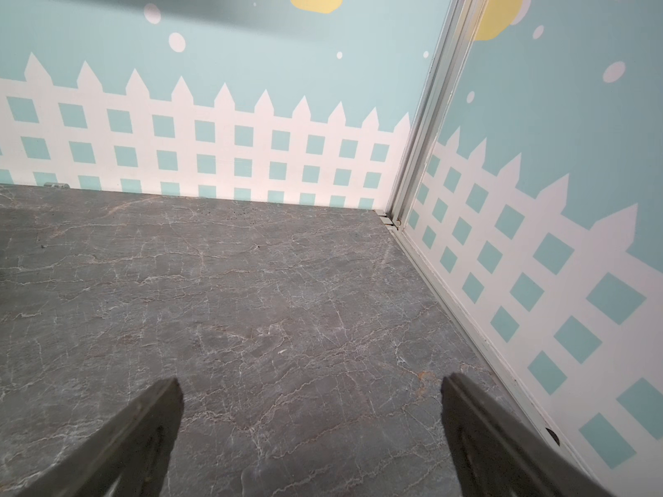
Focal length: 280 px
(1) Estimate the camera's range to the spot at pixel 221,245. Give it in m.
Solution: 0.353 m.
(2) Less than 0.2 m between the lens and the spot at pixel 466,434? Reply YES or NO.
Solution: YES.
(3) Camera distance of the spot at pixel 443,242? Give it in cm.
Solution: 47.7 cm.
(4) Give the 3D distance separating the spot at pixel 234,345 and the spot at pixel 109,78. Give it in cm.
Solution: 39.9 cm.
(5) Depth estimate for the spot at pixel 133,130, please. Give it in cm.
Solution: 40.4 cm.
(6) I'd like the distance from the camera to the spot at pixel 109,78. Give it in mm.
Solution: 364 mm.
